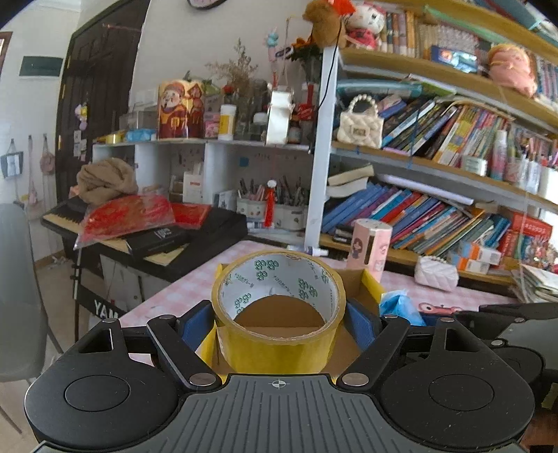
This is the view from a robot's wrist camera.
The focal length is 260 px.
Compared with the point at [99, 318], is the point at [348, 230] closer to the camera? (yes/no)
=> yes
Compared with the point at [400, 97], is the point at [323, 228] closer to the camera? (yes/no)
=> no
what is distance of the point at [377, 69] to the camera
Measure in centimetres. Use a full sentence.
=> The point at [377, 69] lies at roughly 63.2 cm from the camera.
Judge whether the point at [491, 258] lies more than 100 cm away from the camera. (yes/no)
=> no
